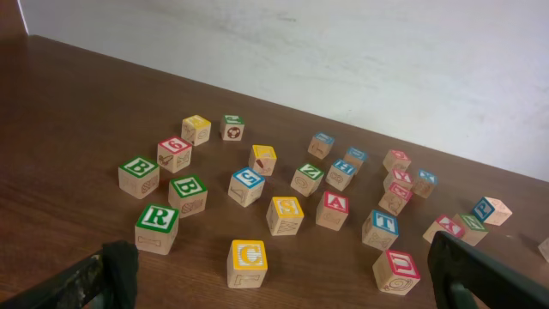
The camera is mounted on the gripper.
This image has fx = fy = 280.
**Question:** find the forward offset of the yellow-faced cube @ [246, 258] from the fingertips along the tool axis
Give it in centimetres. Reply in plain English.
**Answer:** Something like 10.5 centimeters.

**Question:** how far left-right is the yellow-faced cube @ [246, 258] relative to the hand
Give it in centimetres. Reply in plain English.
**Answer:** Just about 2.4 centimeters left.

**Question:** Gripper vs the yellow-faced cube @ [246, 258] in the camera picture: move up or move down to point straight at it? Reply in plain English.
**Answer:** The gripper should go down.

